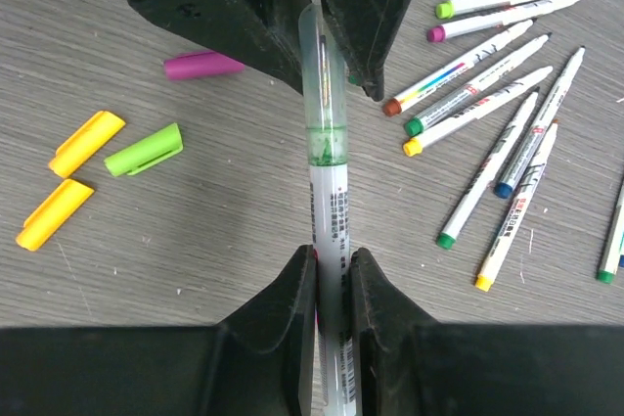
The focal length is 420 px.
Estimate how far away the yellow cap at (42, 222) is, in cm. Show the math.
True span ~ 4.1 cm
Endpoints: (20, 245), (81, 184)
Span in pixels = sqrt((81 - 20)**2 + (245 - 184)**2) = 86 px
Depth = focal length * true span / span in pixels = 420 * 4.1 / 86 = 20.0 cm
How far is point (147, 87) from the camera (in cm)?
23.2
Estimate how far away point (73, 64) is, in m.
0.223
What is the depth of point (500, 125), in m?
0.292
